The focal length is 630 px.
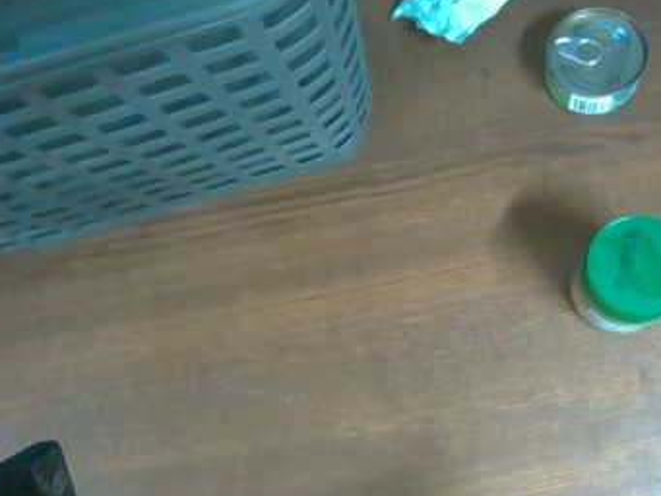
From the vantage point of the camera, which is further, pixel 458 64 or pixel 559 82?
pixel 458 64

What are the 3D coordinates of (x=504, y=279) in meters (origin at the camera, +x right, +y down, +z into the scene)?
(0.133, 0.024, 0.467)

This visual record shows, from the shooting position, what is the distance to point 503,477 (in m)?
0.436

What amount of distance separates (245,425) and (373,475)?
10.5 cm

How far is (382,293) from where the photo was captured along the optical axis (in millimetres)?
488

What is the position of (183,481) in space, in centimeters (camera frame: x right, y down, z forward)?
(-11.0, 17.8, 49.2)

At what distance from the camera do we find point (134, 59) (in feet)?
0.953

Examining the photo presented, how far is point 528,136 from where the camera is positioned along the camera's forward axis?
488 mm

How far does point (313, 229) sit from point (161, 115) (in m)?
0.195

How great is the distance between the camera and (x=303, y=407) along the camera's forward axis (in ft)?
1.582

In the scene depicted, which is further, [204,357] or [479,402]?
[204,357]

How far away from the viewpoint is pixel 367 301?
489mm

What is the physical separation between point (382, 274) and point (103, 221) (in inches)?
8.86

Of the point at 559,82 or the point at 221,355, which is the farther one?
the point at 221,355

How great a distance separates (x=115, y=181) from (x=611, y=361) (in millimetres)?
364

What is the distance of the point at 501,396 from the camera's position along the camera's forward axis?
0.449 m

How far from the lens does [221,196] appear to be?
0.539m

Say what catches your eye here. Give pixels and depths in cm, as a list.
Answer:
- green-lidded jar (636, 272): 36.7 cm
- small round tin can (596, 57): 45.8 cm
